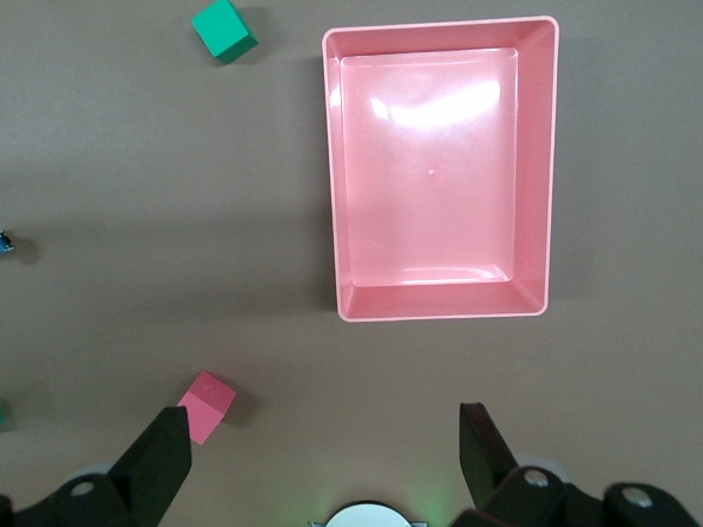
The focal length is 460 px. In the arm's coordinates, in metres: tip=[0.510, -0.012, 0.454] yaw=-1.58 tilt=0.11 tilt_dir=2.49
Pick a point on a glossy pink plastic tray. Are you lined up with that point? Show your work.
Glossy pink plastic tray: at (538, 171)
Going straight down, the gripper lands at: (366, 218)
Offset right in the image ≈ 0.199 m
Offset up in the image ≈ 0.064 m
Image right, in the arm's axes = (cos(yaw), sin(yaw)) = (cos(-1.58), sin(-1.58)) = (-0.009, -1.000)
Image up, in the arm's axes = (-sin(yaw), cos(yaw)) = (1.000, -0.009)
Move = offset right × image right + offset up × image up = 0.199 × (-0.009, -1.000) + 0.064 × (1.000, -0.009) = (0.062, -0.200) m
New position = tip + move = (0.510, -0.012) + (0.062, -0.200) = (0.572, -0.212) m
Distance to move = √(0.062² + (-0.200)²) = 0.209 m
Lined up (within 0.02 m)? 0.209 ≥ 0.02, so no
